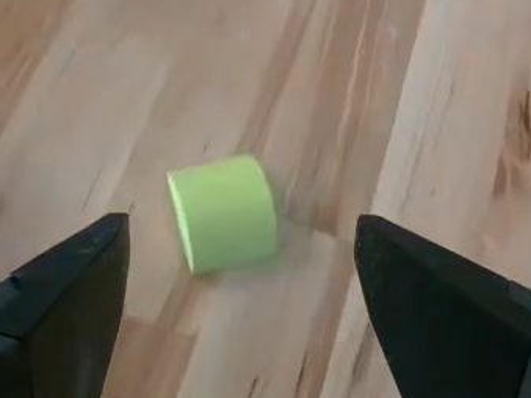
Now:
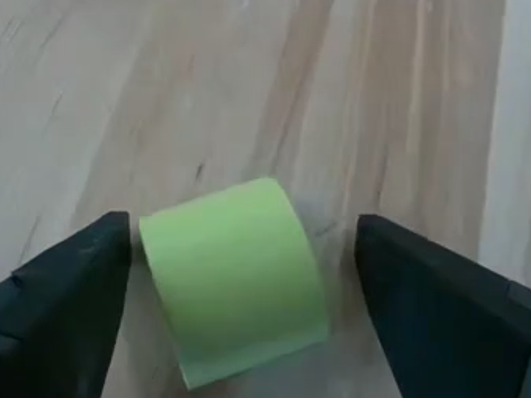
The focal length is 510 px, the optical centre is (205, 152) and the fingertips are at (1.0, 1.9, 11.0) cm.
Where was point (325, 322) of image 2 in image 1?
[274, 245]
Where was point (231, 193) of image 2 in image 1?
[225, 163]
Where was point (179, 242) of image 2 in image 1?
[195, 188]
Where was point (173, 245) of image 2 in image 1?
[191, 190]
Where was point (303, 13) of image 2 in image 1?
[281, 47]
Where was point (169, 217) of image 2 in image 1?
[187, 174]
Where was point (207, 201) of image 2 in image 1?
[211, 167]
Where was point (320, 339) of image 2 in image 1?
[271, 254]
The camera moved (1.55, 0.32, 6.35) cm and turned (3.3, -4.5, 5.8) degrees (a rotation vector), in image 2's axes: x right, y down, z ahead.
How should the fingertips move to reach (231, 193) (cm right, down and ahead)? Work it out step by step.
Match in image 1: (225, 163)
Lens distortion: small
With the camera's turn undone = (225, 163) rotated by (-3.3, 4.5, -5.8) degrees = (268, 188)
Disparity in x = 268 - 231 = 37 px
Pixels from centre = 268 - 205 = 63 px
Depth = (focal length · move right - pixels from centre · move ahead) / disparity = (510 · 1.55 - 63 · 6.35) / 37 = (790.5 - 400.05) / 37 = 390.45 / 37 = 10.6 cm
Right of the camera = (x - centre x) · depth / focal length = (231 - 205) · 10.6 / 510 = 0.5 cm
Down from the camera = (y - centre y) · depth / focal length = (193 - 152) · 10.6 / 510 = 0.9 cm
From the fingertips = (right, down, depth) - fingertips = (0.5, 0.9, 10.6) - (1.0, 1.9, 11.0) = (-0.5, -1.0, -0.4) cm
Would closing now pinch that exact spot? maybe
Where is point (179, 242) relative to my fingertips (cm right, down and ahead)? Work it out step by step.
Match in image 1: (195, 188)
Lens distortion: small
With the camera's turn undone = (195, 188) rotated by (-3.3, 4.5, -5.8) degrees = (240, 217)
Disparity in x = 240 - 179 = 61 px
Pixels from centre = 240 - 205 = 35 px
Depth = (focal length · move right - pixels from centre · move ahead) / disparity = (510 · 1.55 - 35 · 6.35) / 61 = (790.5 - 222.25) / 61 = 568.25 / 61 = 9.3 cm
Right of the camera = (x - centre x) · depth / focal length = (179 - 205) · 9.3 / 510 = -0.5 cm
Down from the camera = (y - centre y) · depth / focal length = (242 - 152) · 9.3 / 510 = 1.6 cm
From the fingertips = (right, down, depth) - fingertips = (-0.5, 1.6, 9.3) - (1.0, 1.9, 11.0) = (-1.5, -0.3, -1.7) cm
Would closing now pinch that exact spot? yes
